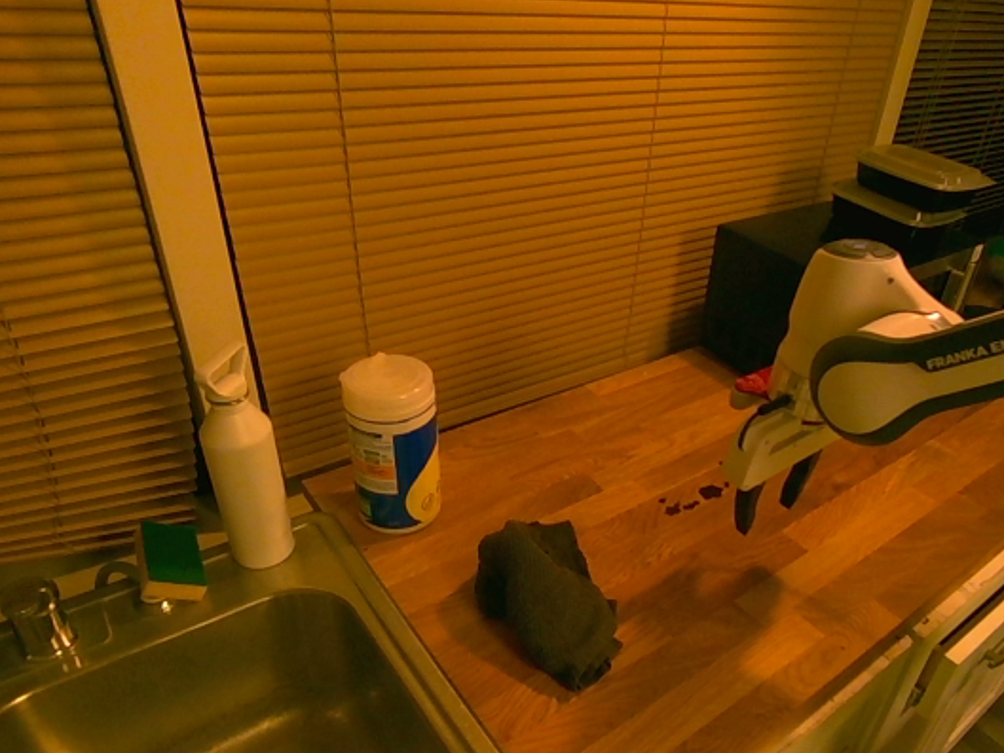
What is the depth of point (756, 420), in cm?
76.2
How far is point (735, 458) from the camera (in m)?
0.788
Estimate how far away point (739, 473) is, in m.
0.788
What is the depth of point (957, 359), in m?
0.576
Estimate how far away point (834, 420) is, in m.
0.652
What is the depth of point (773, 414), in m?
0.775
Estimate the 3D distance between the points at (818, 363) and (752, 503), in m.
0.236
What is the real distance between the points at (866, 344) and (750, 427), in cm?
16.6
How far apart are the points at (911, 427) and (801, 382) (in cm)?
15.7
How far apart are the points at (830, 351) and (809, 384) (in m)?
0.110
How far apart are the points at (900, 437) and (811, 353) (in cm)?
14.6
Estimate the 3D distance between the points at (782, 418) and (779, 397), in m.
0.024
